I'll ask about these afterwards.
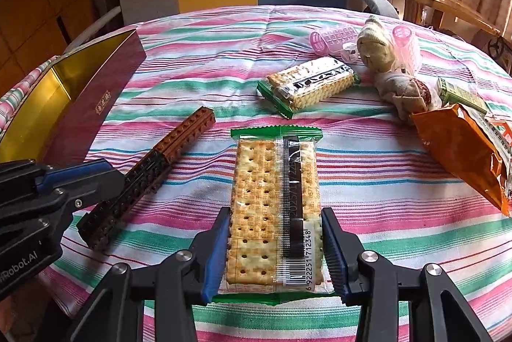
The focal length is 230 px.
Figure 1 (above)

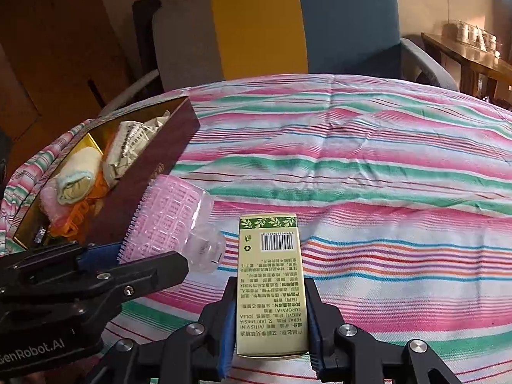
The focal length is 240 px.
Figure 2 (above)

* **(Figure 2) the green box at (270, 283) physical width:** 3 cm.
